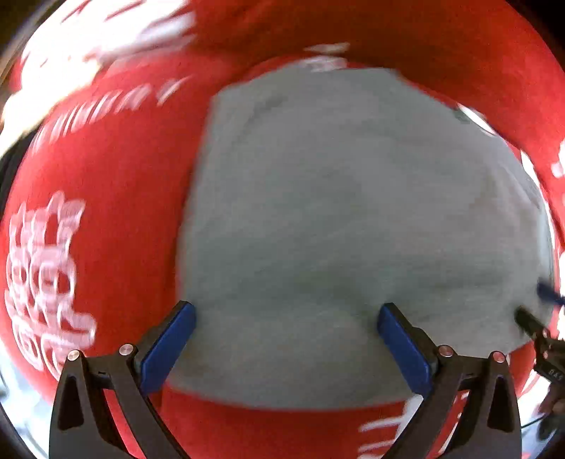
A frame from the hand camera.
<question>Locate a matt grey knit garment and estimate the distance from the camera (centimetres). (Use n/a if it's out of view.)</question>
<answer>(335, 230), 12.4 cm</answer>
